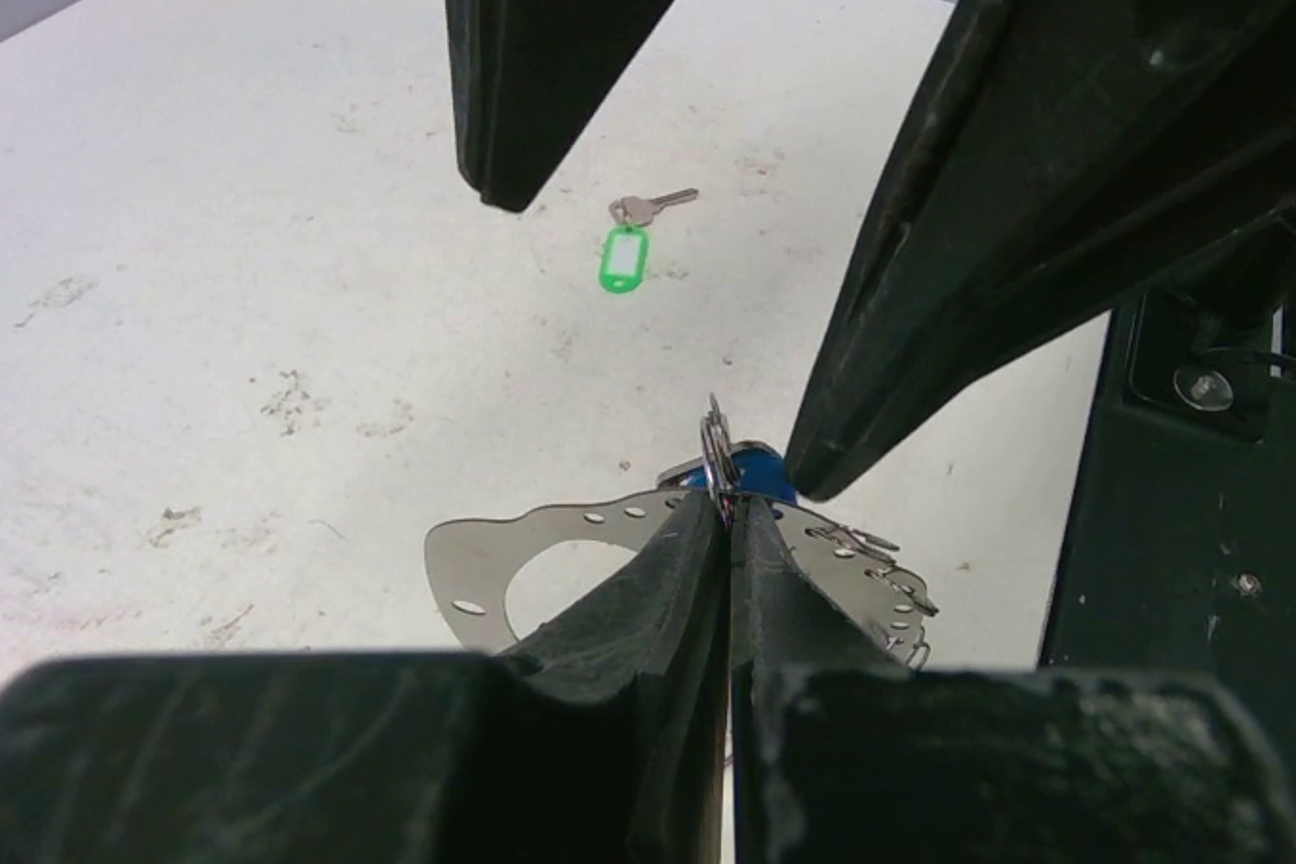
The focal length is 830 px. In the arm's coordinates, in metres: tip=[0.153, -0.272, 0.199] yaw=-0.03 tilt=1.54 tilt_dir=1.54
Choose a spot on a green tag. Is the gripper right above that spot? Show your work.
Green tag: at (623, 259)
Where the gripper would land: (698, 777)
Offset right in the picture: about -0.056 m
Offset up in the picture: about 0.261 m
Picture right, in the arm's axes = (cos(yaw), sin(yaw)) = (cos(-0.03), sin(-0.03)) = (1.000, -0.030)
Picture up, in the arm's axes = (-sin(yaw), cos(yaw)) = (0.030, 1.000)
Move = offset right * picture right + offset up * picture up = -0.056 * (1.000, -0.030) + 0.261 * (0.030, 1.000) = (-0.048, 0.263) m
Target = tip + move = (0.153, -0.272) + (-0.048, 0.263) = (0.105, -0.009) m
Distance to move = sqrt((-0.048)^2 + 0.263^2) = 0.267 m
Lined up (within 0.02 m)? 0.267 >= 0.02, so no
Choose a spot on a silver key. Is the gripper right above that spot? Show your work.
Silver key: at (634, 212)
Where the gripper would land: (698, 777)
Offset right in the picture: about -0.054 m
Offset up in the picture: about 0.302 m
Picture right, in the arm's axes = (cos(yaw), sin(yaw)) = (cos(-0.03), sin(-0.03)) = (1.000, -0.030)
Picture up, in the arm's axes = (-sin(yaw), cos(yaw)) = (0.030, 1.000)
Move = offset right * picture right + offset up * picture up = -0.054 * (1.000, -0.030) + 0.302 * (0.030, 1.000) = (-0.045, 0.304) m
Target = tip + move = (0.153, -0.272) + (-0.045, 0.304) = (0.108, 0.032) m
Distance to move = sqrt((-0.045)^2 + 0.304^2) = 0.307 m
Lined up (within 0.02 m)? 0.307 >= 0.02, so no
